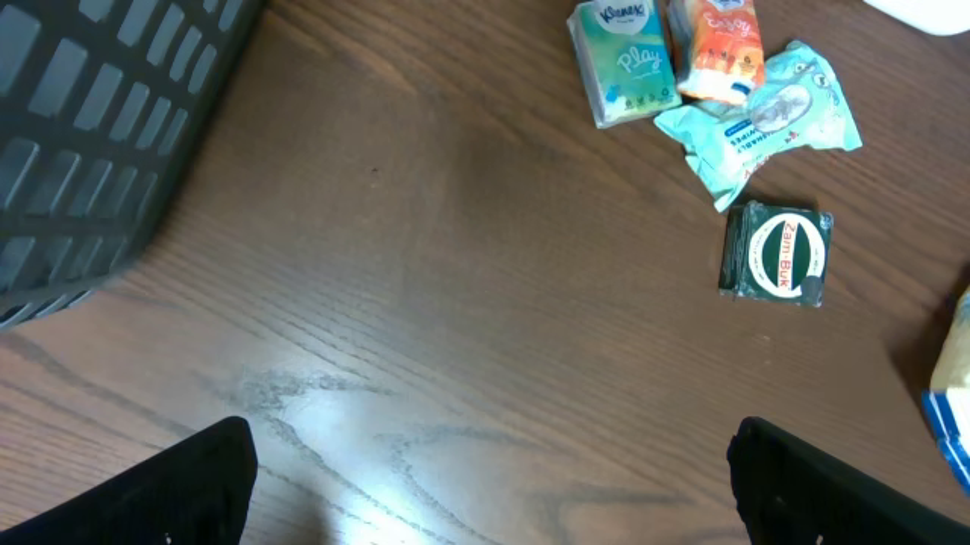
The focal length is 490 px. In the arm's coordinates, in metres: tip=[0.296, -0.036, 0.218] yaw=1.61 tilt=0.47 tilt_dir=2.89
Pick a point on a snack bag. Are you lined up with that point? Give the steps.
Snack bag: pixel (719, 52)
Where the gripper would land: (435, 321)
Gap right in the picture ≈ 0.161 m
Gap up in the picture ≈ 0.163 m
Picture right, in the arm's axes = (cos(yaw), sin(yaw)) = (cos(1.61), sin(1.61)) = (-0.039, 0.999)
Picture up, in the arm's axes = (-sin(yaw), cos(yaw)) = (-0.999, -0.039)
Move = gap right × picture right + gap up × picture up = 0.161 × (-0.039, 0.999) + 0.163 × (-0.999, -0.039) = (-0.169, 0.154) m
Goal = tip + move = (0.296, -0.036) + (-0.169, 0.154) = (0.127, 0.118) m
Length of the move = √((-0.169)² + 0.154²) = 0.229 m
Lined up (within 0.02 m)? 0.229 ≥ 0.02, so no
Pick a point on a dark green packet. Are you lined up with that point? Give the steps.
Dark green packet: pixel (776, 239)
Where the gripper would land: (435, 321)
Gap right in the picture ≈ 0.220 m
Gap up in the picture ≈ 0.055 m
Picture right, in the arm's axes = (cos(yaw), sin(yaw)) = (cos(1.61), sin(1.61)) = (-0.039, 0.999)
Picture up, in the arm's axes = (-sin(yaw), cos(yaw)) = (-0.999, -0.039)
Move = gap right × picture right + gap up × picture up = 0.220 × (-0.039, 0.999) + 0.055 × (-0.999, -0.039) = (-0.064, 0.218) m
Goal = tip + move = (0.296, -0.036) + (-0.064, 0.218) = (0.232, 0.182) m
Length of the move = √((-0.064)² + 0.218²) = 0.227 m
Lined up (within 0.02 m)? 0.227 ≥ 0.02, so no
